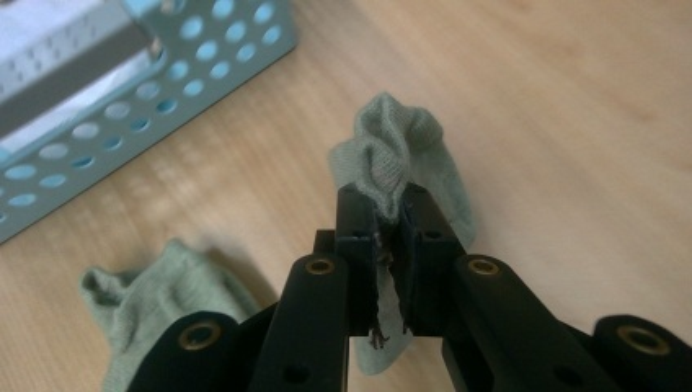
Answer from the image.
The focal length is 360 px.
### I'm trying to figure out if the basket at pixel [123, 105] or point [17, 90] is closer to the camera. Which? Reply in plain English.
The nearer one is point [17, 90].

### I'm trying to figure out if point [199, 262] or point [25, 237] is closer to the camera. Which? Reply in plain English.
The nearer one is point [199, 262].

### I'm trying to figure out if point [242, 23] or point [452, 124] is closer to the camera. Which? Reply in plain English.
The nearer one is point [242, 23].

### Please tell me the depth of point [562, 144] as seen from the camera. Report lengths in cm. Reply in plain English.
Point [562, 144] sits about 17.7 cm away.

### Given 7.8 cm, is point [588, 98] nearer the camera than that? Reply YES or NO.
NO

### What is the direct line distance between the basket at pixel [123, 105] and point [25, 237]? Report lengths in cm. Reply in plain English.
Close to 9.4 cm.

